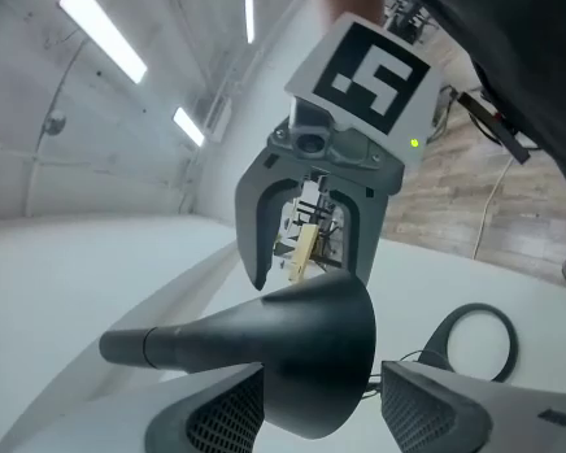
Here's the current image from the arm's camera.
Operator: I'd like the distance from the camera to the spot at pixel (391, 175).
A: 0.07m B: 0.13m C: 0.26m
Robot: B
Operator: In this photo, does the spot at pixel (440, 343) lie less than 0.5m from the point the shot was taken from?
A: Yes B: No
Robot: A
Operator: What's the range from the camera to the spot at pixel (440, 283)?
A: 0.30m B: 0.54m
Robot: A
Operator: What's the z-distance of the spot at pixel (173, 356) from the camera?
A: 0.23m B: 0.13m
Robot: B
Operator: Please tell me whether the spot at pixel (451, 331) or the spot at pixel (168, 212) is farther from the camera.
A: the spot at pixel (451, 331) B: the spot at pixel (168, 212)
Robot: B
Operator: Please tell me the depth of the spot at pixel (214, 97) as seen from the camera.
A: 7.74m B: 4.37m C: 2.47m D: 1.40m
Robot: B
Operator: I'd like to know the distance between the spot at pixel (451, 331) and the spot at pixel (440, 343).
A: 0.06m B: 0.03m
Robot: B
